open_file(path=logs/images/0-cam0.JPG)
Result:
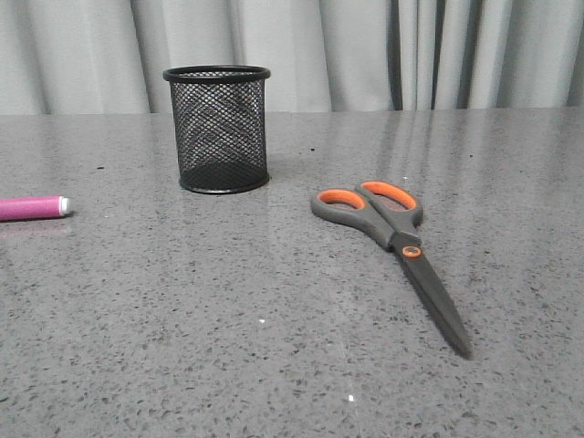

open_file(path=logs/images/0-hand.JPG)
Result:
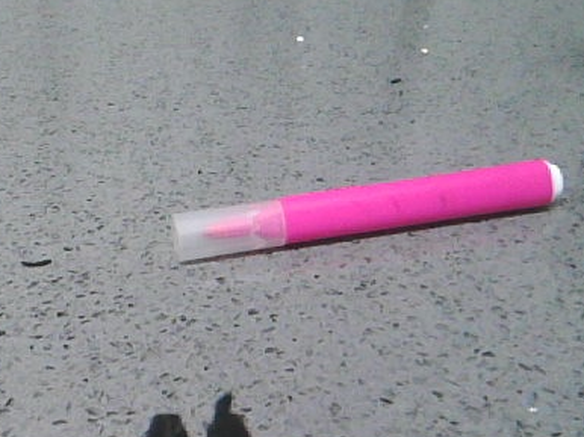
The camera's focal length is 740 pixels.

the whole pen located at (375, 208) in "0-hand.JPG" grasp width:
1.5cm
